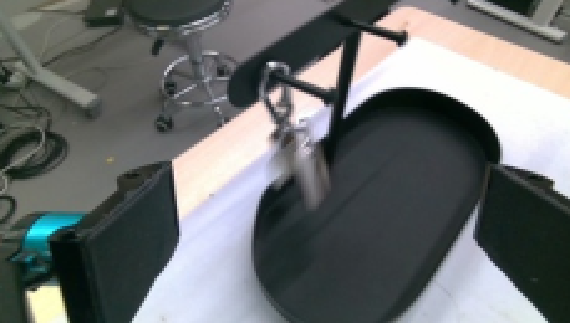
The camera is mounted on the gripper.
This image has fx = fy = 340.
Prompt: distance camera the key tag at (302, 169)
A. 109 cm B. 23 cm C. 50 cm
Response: B. 23 cm

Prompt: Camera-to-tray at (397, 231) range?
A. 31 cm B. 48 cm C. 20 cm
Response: A. 31 cm

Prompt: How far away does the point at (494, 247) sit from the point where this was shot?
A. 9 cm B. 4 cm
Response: A. 9 cm

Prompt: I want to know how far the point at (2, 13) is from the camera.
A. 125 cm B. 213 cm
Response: A. 125 cm

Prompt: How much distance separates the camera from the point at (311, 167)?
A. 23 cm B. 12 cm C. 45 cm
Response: A. 23 cm

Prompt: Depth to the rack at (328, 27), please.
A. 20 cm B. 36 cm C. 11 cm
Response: A. 20 cm

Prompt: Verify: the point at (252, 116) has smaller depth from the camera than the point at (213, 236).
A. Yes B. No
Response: B. No

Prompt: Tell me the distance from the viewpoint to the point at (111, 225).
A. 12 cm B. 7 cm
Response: B. 7 cm

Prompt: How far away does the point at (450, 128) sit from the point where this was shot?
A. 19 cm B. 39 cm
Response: B. 39 cm

